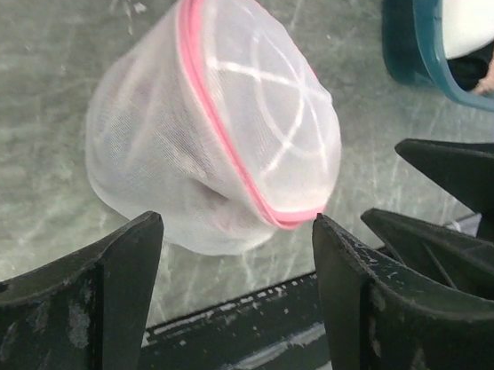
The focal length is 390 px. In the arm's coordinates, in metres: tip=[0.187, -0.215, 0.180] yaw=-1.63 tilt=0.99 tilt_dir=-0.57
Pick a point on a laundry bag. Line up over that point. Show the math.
Laundry bag: pixel (215, 145)
Spot straight below the gripper: (147, 194)
Offset right in the image: about 0.016 m
Offset up in the image: about 0.029 m
Image right, in the arm's axes = (cos(yaw), sin(yaw)) = (cos(-1.63), sin(-1.63)) = (-0.059, -0.998)
Image up, in the arm's axes = (-sin(yaw), cos(yaw)) = (0.998, -0.059)
Move = offset right * image right + offset up * image up = 0.016 * (-0.059, -0.998) + 0.029 * (0.998, -0.059) = (0.028, -0.018) m
New position = tip + move = (0.187, -0.215) + (0.028, -0.018) = (0.215, -0.233) m
Distance to move = sqrt(0.028^2 + (-0.018)^2) = 0.033 m
Lined up before the move (within 0.02 m)? 0.033 >= 0.02, so no
